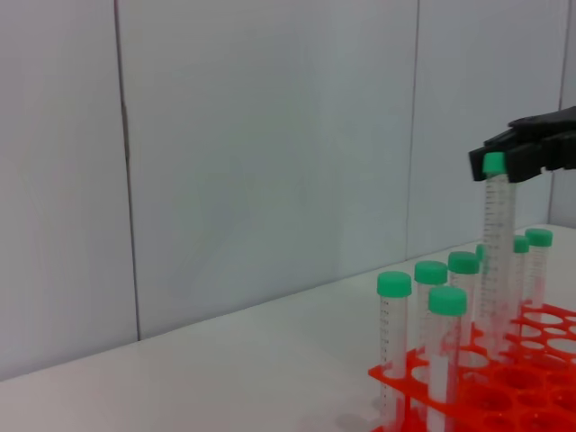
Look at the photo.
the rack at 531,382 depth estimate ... 35.3 cm
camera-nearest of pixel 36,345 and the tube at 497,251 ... the tube at 497,251
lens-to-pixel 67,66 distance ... 46.0 cm
